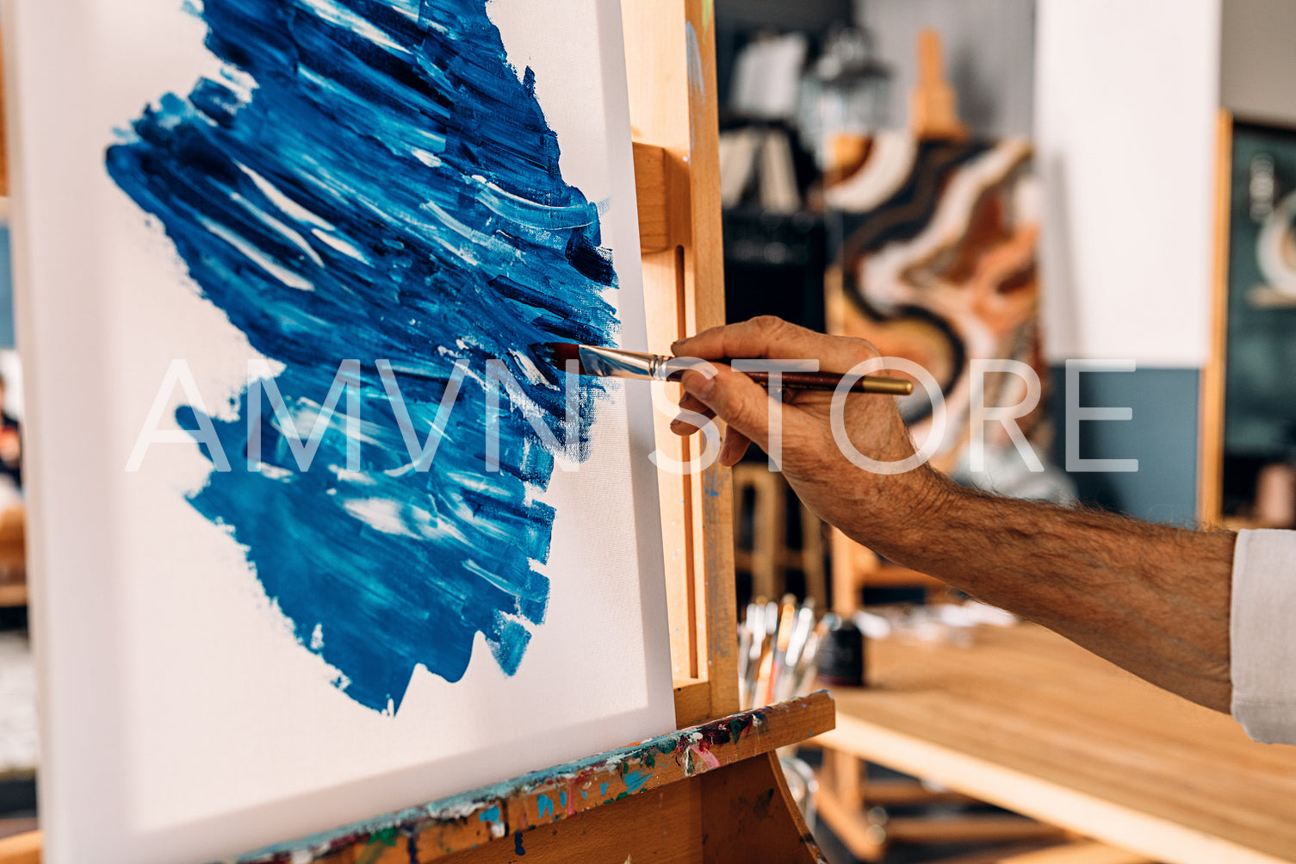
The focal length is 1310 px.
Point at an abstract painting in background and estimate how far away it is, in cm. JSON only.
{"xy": [946, 282], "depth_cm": 201.4}
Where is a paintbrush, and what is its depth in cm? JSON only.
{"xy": [679, 366], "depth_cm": 65.8}
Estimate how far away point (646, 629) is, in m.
0.676
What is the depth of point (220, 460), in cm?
56.0
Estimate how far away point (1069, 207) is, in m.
2.183
